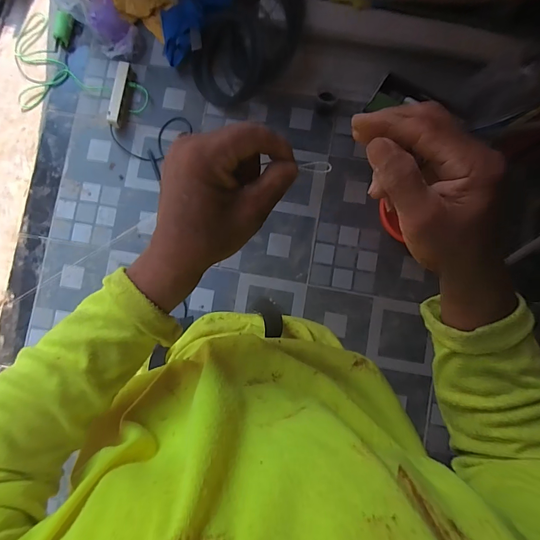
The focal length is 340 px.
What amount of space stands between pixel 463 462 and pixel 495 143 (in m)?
1.056

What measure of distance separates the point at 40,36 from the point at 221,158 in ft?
4.845

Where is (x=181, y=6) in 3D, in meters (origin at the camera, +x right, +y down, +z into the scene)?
(-0.300, -0.884, 1.100)

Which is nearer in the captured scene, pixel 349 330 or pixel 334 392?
pixel 334 392

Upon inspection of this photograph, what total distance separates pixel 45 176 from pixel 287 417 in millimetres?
1319

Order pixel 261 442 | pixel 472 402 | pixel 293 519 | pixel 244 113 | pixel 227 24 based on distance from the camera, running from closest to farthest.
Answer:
1. pixel 293 519
2. pixel 261 442
3. pixel 472 402
4. pixel 227 24
5. pixel 244 113

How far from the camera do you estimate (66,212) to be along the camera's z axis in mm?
1209

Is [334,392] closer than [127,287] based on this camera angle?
No

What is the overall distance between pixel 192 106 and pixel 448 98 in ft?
2.928

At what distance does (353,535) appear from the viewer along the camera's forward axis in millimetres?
157

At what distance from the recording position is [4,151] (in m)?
1.199

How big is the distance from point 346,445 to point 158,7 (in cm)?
147.6

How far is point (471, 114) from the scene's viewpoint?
115.9 cm

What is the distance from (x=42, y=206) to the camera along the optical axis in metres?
1.183

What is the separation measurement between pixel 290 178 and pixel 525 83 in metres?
1.125

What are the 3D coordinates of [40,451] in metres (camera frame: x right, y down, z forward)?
(-0.160, 0.125, 0.231)

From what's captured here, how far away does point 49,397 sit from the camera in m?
0.227

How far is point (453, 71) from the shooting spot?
1149mm

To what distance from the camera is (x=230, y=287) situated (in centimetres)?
122.9

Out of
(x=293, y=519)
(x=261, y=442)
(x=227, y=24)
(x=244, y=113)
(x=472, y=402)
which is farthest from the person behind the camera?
(x=244, y=113)

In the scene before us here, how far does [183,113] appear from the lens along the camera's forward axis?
4.062 feet

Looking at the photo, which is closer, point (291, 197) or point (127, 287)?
point (127, 287)

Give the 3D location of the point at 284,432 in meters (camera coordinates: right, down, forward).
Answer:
(0.009, 0.111, 0.242)
